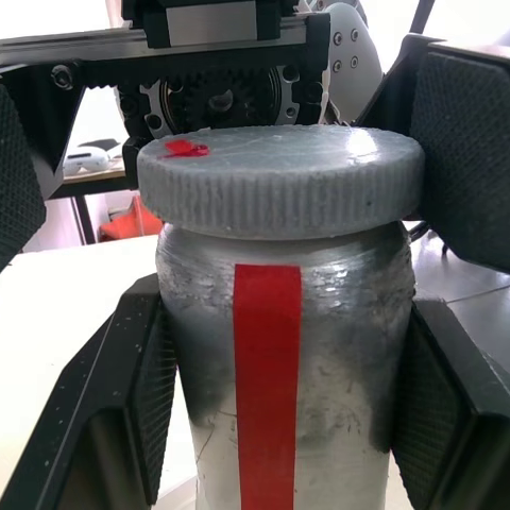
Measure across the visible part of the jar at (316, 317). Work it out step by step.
Physical size ≈ 4.1 cm
Opposite edges: (169, 317), (407, 317)
Size in the image = 407 − 169 = 238 px
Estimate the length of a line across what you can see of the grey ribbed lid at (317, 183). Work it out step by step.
Physical size ≈ 4.5 cm
Opposite edges: (138, 183), (421, 183)
Size in the image = 421 − 138 = 283 px
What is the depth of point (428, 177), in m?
0.069
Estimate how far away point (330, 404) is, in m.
0.069
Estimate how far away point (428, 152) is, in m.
0.068
